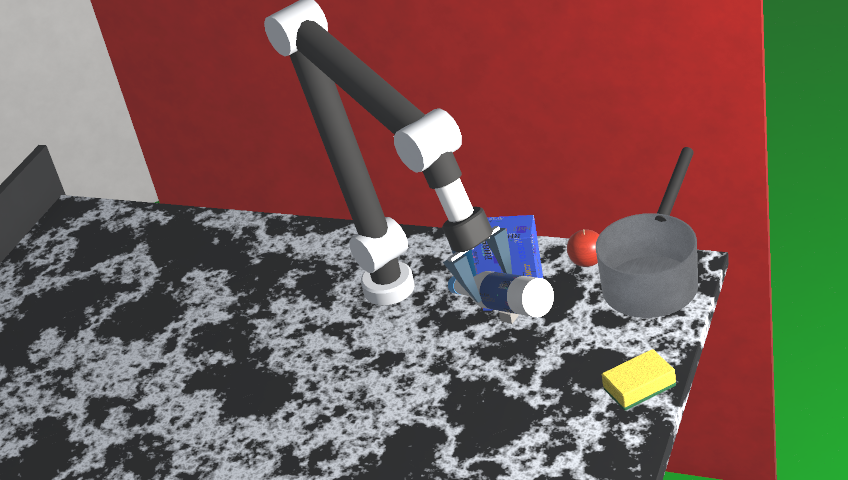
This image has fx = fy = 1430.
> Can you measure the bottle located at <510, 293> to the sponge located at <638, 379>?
roughly 0.25 m
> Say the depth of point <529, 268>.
roughly 2.42 m
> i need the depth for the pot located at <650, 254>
roughly 2.53 m
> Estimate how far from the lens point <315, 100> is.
roughly 2.38 m
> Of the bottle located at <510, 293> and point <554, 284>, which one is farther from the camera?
point <554, 284>
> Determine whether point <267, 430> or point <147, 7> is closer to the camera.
point <267, 430>
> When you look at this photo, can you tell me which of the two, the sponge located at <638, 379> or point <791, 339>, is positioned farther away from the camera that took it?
point <791, 339>
